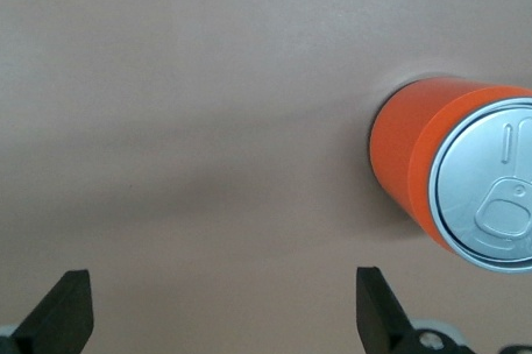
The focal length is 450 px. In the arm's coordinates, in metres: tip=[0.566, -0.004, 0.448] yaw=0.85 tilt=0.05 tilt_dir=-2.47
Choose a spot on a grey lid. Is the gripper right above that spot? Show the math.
Grey lid: at (522, 174)
Spot straight below the gripper: (260, 119)
Offset right in the picture ≈ 0.242 m
Offset up in the picture ≈ -0.027 m
Picture right, in the arm's axes = (cos(yaw), sin(yaw)) = (cos(0.85), sin(0.85)) = (0.660, 0.751)
Picture up, in the arm's axes = (-sin(yaw), cos(yaw)) = (-0.751, 0.660)
Move = offset right × picture right + offset up × picture up = 0.242 × (0.660, 0.751) + (-0.027) × (-0.751, 0.660) = (0.180, 0.164) m
Goal = tip + move = (0.566, -0.004) + (0.180, 0.164) = (0.746, 0.160) m
Distance to move = √(0.180² + 0.164²) = 0.244 m
Lined up (within 0.02 m)? 0.244 ≥ 0.02, so no
